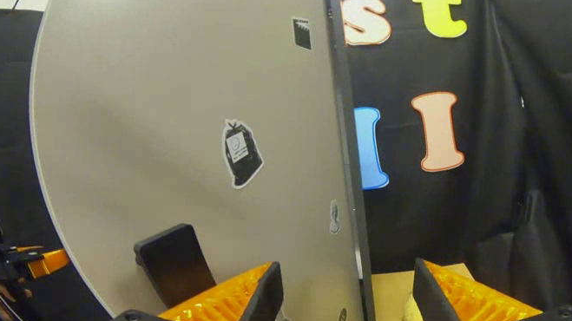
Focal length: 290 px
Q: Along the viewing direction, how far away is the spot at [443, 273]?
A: The spot at [443, 273] sits about 4.4 inches away.
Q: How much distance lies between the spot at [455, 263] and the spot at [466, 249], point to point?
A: About 3.3 inches.
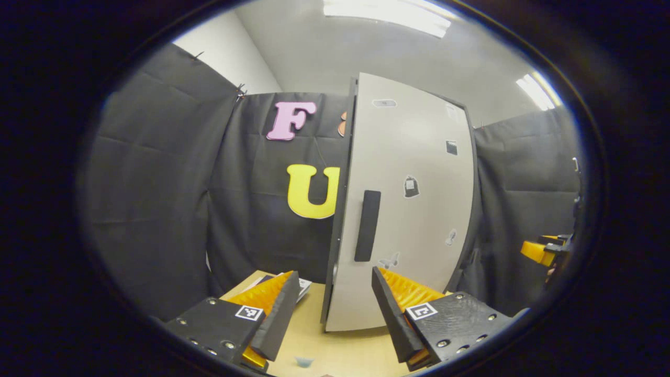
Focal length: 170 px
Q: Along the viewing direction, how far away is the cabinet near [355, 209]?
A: The cabinet near [355, 209] sits about 14.1 inches away.
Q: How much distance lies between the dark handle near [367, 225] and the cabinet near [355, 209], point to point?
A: About 1.9 inches.
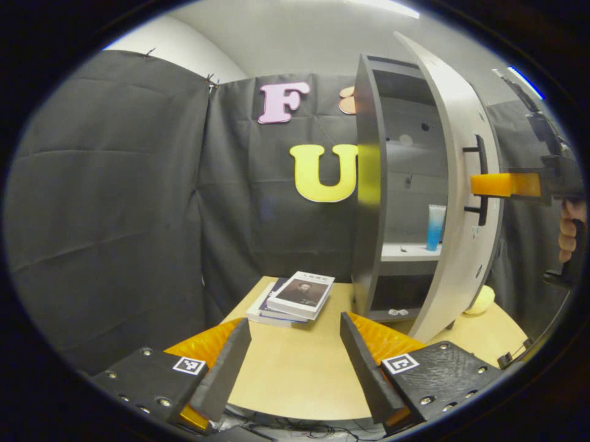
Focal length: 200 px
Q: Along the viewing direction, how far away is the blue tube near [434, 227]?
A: The blue tube near [434, 227] sits about 17.2 inches away.
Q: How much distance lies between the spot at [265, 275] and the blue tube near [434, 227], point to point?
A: About 35.0 inches.
